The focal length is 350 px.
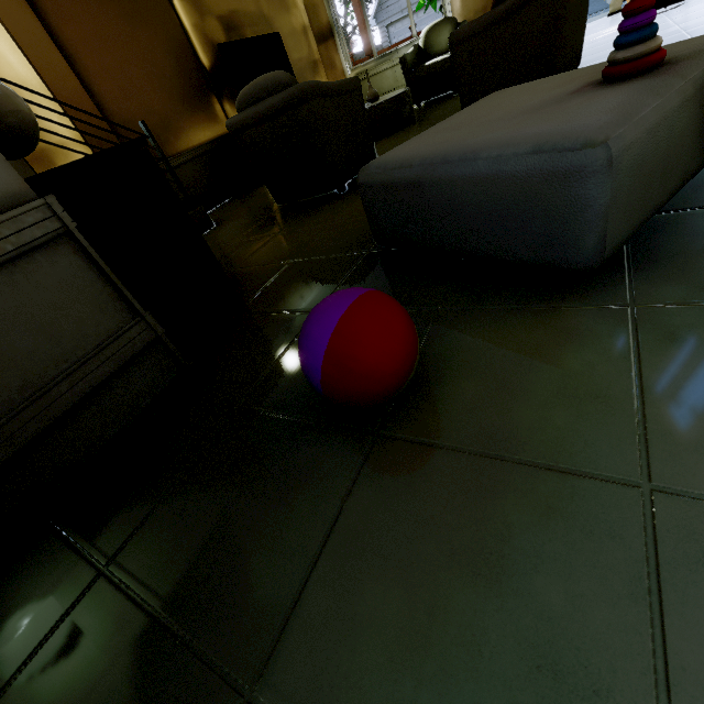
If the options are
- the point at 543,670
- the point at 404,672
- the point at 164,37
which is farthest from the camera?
the point at 164,37

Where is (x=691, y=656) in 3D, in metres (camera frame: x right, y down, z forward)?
(0.41, 0.36, 0.42)

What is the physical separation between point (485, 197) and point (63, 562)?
4.85 feet

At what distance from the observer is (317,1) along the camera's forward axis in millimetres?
5965

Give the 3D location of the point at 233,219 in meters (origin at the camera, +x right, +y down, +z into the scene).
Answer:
(-1.22, -1.37, 3.63)

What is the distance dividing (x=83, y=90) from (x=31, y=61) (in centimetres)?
39

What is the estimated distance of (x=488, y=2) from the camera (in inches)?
201

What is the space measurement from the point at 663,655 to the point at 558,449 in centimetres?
30

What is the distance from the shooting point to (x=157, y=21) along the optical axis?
161 inches

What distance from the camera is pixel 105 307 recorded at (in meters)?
1.13

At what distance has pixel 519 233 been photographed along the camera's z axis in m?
1.00

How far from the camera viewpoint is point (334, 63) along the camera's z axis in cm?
646

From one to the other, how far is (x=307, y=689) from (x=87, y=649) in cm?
48

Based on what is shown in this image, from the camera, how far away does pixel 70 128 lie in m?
2.69

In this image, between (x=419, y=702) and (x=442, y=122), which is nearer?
(x=419, y=702)

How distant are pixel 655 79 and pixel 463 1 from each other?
6235 mm

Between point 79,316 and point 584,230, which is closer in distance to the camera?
point 584,230

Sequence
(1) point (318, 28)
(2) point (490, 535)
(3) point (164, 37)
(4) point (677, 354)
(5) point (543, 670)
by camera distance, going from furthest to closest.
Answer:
(1) point (318, 28) > (3) point (164, 37) > (4) point (677, 354) > (2) point (490, 535) > (5) point (543, 670)

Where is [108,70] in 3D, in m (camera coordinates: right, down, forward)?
(-2.56, -2.96, 3.71)

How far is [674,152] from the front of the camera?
96 centimetres

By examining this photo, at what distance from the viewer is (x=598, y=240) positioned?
88 centimetres

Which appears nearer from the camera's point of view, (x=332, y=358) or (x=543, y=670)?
(x=543, y=670)

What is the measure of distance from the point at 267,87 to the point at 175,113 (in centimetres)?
271
